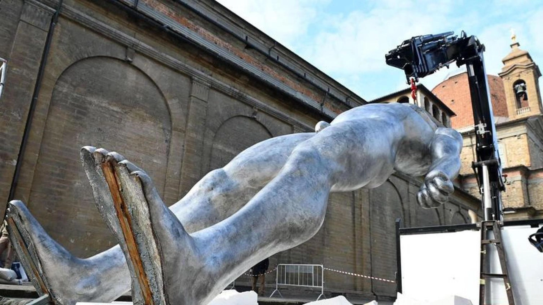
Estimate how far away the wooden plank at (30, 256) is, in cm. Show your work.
Edge pixels: (9, 218), (47, 294)
True span ~ 27.1 cm
Apparent span = sqrt((47 - 9)**2 + (294 - 218)**2) = 85 px
Focal length ~ 400 px
Depth = focal length * true span / apparent span = 400 * 27.1 / 85 = 127.5 cm
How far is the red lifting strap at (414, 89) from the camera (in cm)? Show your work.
Edge pixels: (413, 77), (415, 103)
True span ~ 20.4 cm
Apparent span = sqrt((415 - 413)**2 + (103 - 77)**2) = 26 px
Depth = focal length * true span / apparent span = 400 * 20.4 / 26 = 313.8 cm
